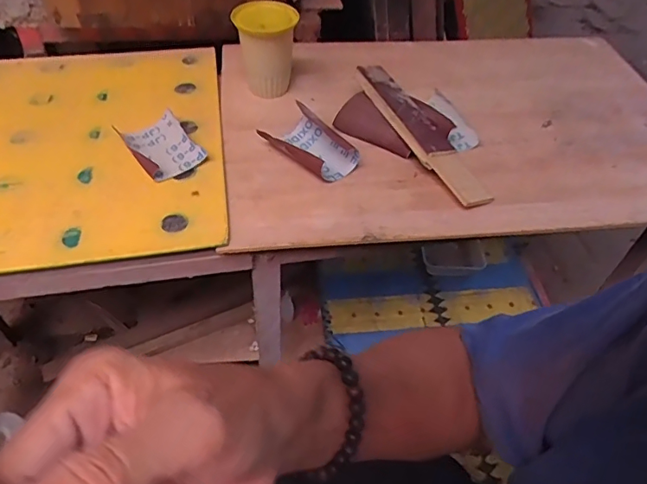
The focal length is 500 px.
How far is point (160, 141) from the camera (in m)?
0.561
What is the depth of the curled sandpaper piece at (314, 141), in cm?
56.5
